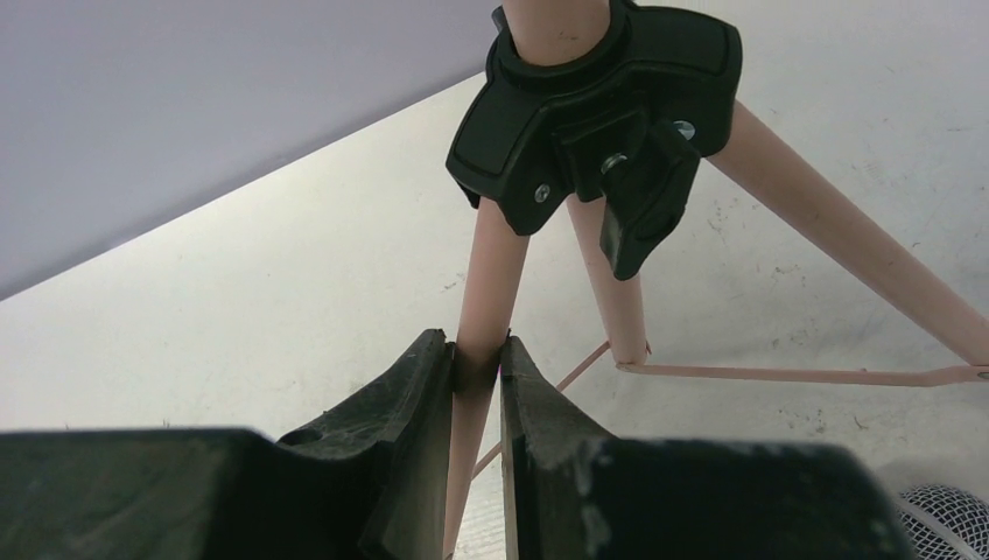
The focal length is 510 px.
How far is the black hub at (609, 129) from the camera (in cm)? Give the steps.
True size ≈ 4.4 cm
Edge pixels: (483, 88), (699, 159)
Apparent size = sqrt((699 - 483)^2 + (159 - 88)^2) = 227 px
Depth = focal length * true size / apparent size = 510 * 4.4 / 227 = 9.9 cm
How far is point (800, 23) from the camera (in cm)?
38.8
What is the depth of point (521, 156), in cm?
9.6
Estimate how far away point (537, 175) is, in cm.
10.0
